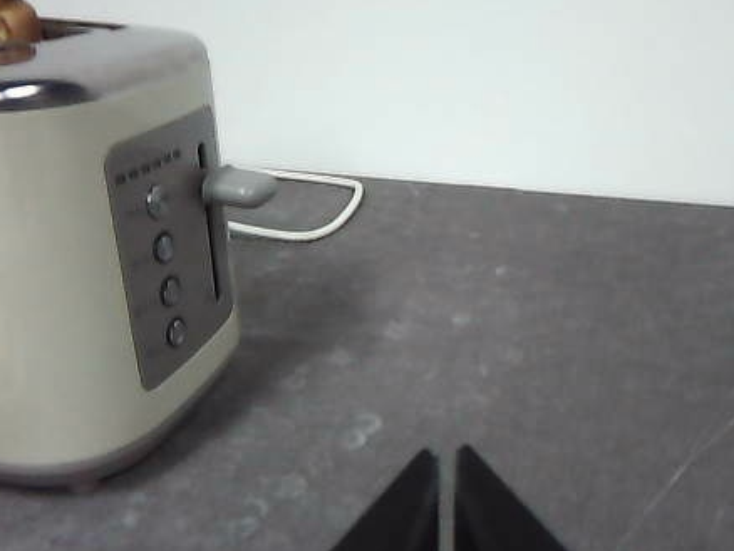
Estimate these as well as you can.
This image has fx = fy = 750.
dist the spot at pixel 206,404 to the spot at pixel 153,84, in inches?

6.8 in

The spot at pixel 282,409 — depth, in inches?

15.7 in

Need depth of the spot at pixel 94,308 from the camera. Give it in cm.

30.7 cm

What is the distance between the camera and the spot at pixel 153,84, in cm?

30.9 cm

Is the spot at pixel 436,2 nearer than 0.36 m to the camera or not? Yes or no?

No

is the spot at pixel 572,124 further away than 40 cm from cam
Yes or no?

Yes

